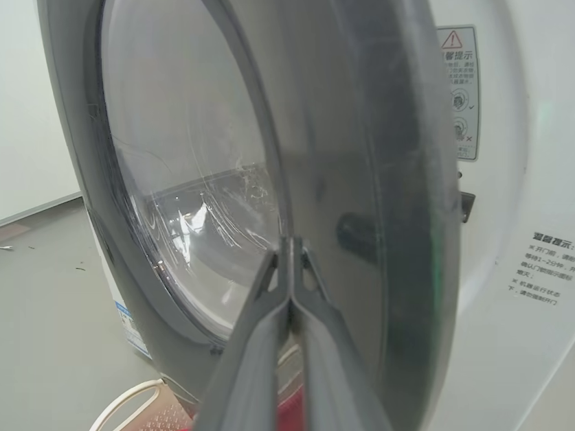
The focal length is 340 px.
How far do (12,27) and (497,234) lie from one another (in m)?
1.020

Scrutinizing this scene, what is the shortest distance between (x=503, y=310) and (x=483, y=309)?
11 millimetres

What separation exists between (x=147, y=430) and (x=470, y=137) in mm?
479

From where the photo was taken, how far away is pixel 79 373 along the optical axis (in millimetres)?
572

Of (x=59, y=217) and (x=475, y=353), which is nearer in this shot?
(x=475, y=353)

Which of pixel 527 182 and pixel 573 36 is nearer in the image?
pixel 573 36

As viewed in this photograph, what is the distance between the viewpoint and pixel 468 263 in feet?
0.718

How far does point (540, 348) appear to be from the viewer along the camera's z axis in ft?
0.658

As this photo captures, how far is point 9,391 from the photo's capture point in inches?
20.90

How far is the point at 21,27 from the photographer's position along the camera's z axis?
2.452ft

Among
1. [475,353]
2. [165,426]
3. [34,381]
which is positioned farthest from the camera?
[34,381]

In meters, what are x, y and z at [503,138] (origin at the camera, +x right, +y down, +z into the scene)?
(0.116, -0.042, 0.185)

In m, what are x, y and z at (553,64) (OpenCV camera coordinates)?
(0.119, -0.068, 0.151)

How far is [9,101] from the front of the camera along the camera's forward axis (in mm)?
782

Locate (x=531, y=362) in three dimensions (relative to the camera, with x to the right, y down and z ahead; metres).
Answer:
(0.149, 0.090, 0.207)

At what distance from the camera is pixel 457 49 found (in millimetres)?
180

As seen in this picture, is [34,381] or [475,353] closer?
[475,353]

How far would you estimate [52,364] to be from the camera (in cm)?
58.4

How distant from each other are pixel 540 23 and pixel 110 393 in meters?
0.685

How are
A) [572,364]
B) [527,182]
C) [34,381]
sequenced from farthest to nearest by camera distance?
[572,364] → [34,381] → [527,182]

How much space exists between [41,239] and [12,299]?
246mm

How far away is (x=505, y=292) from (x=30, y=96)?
3.440 ft

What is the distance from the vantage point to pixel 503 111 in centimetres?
18.0
